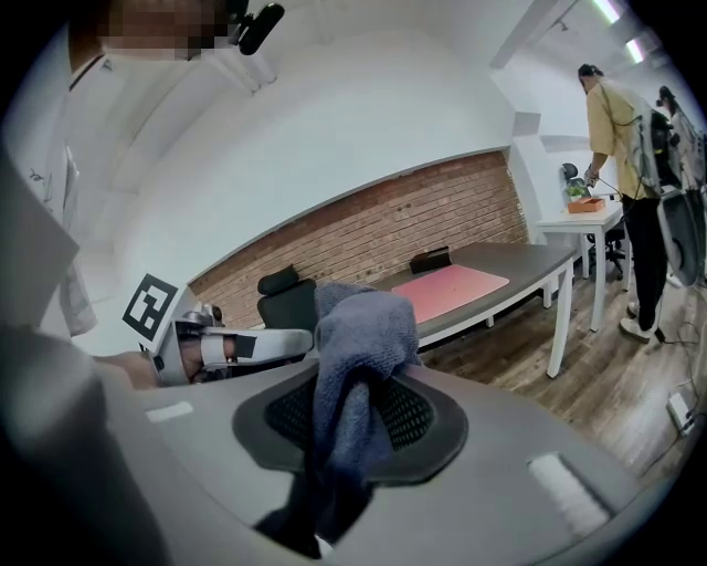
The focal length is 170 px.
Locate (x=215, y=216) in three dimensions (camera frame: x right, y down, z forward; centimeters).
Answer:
(-114.1, -50.5, 111.2)

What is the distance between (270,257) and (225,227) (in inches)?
17.55

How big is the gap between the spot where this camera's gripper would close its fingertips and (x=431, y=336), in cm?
44.1

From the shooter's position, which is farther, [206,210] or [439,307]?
[206,210]

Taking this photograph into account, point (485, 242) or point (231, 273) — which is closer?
point (485, 242)

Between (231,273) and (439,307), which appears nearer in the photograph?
(439,307)

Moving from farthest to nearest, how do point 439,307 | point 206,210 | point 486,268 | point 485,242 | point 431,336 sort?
point 206,210 → point 485,242 → point 486,268 → point 439,307 → point 431,336

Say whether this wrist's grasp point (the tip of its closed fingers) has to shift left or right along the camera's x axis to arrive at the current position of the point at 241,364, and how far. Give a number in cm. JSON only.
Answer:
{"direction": "left", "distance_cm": 9.8}

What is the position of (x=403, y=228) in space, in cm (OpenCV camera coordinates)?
(37.0, -35.4, 116.0)

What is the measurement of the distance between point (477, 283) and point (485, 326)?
100.8cm

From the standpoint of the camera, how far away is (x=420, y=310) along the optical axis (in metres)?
0.575

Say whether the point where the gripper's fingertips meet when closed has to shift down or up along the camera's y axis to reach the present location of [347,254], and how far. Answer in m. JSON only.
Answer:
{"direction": "up", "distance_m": 0.217}

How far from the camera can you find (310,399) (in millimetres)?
75

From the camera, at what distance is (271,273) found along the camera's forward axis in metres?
1.312

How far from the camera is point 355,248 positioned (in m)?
1.216

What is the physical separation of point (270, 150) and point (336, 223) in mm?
760

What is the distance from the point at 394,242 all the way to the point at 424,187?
1.567 ft

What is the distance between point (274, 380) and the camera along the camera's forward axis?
6.6 cm

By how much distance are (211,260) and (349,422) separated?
66.24 inches

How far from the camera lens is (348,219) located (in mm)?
1183

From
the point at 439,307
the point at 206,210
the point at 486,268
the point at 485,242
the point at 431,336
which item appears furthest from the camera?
the point at 206,210

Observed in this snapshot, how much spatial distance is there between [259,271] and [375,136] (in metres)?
1.373

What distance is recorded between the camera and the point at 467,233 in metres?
1.118

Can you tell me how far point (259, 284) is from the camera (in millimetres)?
1179

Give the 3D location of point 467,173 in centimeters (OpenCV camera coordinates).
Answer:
(90.3, -81.7, 103.1)

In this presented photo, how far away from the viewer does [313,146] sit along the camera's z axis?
0.968 m

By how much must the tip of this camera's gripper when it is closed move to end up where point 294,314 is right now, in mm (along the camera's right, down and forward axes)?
(-419, 221, 1050)
